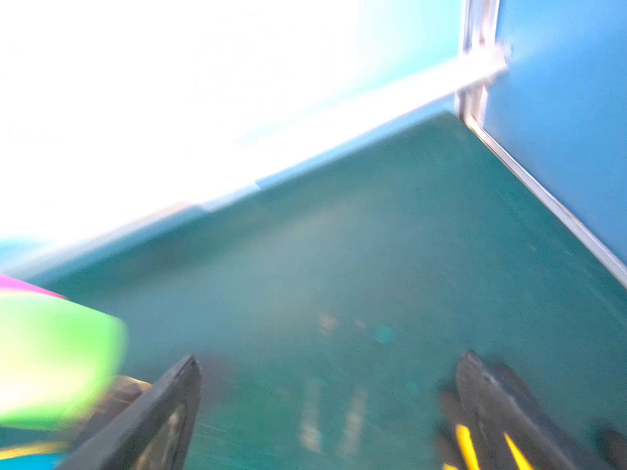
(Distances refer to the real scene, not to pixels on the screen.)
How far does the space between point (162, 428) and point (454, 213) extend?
0.367 meters

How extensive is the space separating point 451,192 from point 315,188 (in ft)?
0.725

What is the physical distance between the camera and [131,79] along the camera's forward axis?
1.196 ft

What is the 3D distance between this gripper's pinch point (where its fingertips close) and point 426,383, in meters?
0.227

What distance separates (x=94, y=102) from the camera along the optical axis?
1.240ft

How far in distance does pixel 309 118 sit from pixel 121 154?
0.319 m

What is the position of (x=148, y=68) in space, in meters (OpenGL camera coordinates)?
(-0.227, 0.215, -0.357)

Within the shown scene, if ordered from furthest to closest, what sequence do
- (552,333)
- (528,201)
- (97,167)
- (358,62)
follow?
(97,167) → (358,62) → (528,201) → (552,333)

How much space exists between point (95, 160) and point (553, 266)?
0.660 meters

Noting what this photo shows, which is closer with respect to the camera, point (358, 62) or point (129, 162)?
point (358, 62)

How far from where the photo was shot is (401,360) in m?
0.289

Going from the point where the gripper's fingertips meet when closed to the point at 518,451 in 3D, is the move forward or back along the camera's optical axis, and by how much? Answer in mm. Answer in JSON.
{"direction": "back", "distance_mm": 26}

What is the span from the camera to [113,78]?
360 millimetres

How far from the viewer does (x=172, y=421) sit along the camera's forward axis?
8.6 centimetres

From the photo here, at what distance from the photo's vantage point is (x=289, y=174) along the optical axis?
50.6 cm

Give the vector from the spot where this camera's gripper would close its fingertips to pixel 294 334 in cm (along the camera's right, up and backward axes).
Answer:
(-2.5, -7.4, -25.1)

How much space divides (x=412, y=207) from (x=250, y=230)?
275 millimetres

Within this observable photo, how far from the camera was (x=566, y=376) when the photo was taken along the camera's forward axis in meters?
0.235

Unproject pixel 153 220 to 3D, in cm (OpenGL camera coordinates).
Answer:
(-29.3, 2.7, -49.3)

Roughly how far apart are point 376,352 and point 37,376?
301mm

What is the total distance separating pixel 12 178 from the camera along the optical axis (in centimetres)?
44.6

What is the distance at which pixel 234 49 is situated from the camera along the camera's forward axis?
1.170 feet

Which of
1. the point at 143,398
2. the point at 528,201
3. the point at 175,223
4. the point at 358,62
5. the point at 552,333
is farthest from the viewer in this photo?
the point at 175,223

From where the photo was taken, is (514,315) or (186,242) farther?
(186,242)

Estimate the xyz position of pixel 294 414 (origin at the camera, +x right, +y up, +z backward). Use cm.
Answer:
(-2.0, -18.2, -30.2)

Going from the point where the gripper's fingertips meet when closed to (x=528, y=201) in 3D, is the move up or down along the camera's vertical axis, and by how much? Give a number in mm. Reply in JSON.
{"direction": "up", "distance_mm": 83}

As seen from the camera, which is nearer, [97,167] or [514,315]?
[514,315]
